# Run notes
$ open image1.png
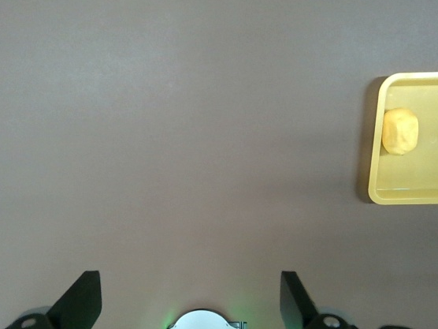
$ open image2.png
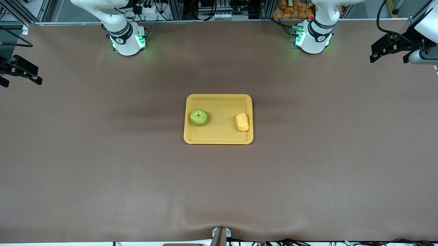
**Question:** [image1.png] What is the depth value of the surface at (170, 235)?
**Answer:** 0.681 metres

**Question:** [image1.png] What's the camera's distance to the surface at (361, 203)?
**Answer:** 0.663 metres

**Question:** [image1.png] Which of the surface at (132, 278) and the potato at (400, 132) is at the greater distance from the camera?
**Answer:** the surface at (132, 278)

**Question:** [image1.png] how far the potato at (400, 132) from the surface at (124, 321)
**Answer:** 0.745 metres

